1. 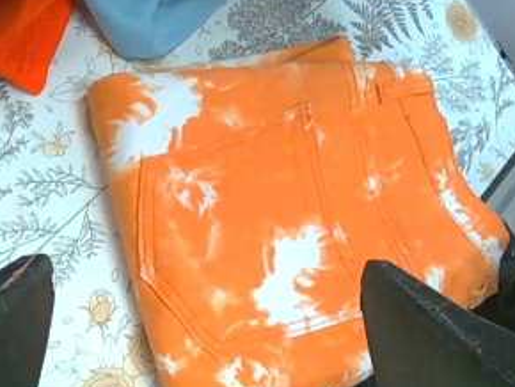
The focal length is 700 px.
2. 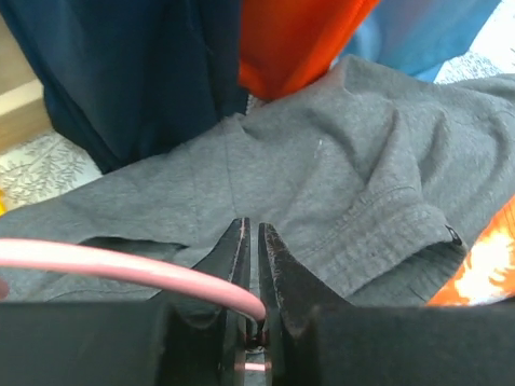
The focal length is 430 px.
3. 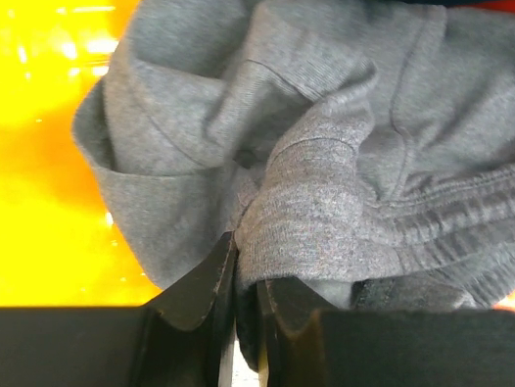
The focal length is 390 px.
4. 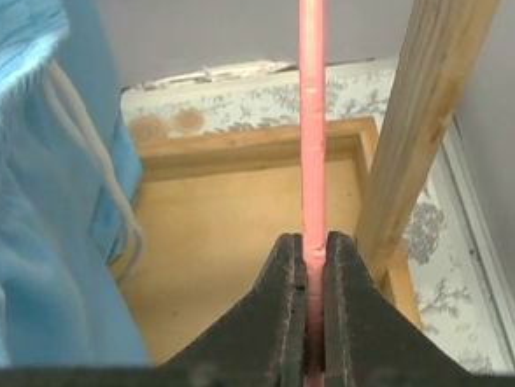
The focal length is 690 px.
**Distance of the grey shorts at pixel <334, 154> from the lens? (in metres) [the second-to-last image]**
0.137 metres

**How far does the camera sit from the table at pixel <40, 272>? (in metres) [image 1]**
0.138 metres

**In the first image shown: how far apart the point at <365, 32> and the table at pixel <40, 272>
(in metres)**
0.482 metres

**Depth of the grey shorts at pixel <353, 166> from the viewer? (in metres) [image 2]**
0.319 metres

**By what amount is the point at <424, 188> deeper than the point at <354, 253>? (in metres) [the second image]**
0.068 metres

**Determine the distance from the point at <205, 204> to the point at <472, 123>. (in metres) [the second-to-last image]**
0.196 metres

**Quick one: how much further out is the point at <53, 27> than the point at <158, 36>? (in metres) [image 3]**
0.031 metres

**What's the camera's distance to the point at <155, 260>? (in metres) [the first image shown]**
0.398 metres

